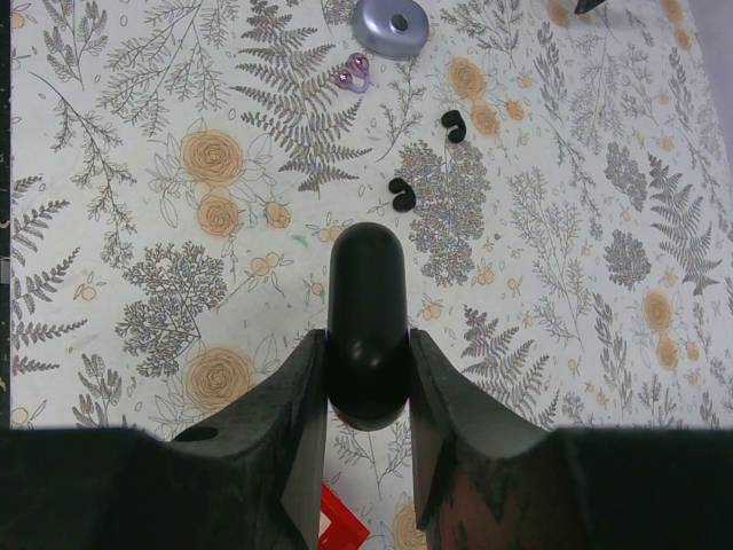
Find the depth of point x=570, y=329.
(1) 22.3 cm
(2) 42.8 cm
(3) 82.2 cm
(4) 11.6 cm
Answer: (2) 42.8 cm
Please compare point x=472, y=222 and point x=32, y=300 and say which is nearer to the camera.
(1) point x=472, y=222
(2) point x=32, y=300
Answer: (2) point x=32, y=300
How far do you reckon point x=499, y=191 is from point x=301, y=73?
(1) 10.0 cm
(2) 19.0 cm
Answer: (2) 19.0 cm
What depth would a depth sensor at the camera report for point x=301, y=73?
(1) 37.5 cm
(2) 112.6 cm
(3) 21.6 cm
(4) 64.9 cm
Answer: (1) 37.5 cm
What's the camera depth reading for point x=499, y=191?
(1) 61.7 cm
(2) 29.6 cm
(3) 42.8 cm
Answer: (3) 42.8 cm
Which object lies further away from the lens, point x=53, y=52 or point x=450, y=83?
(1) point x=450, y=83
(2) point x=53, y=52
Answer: (1) point x=450, y=83
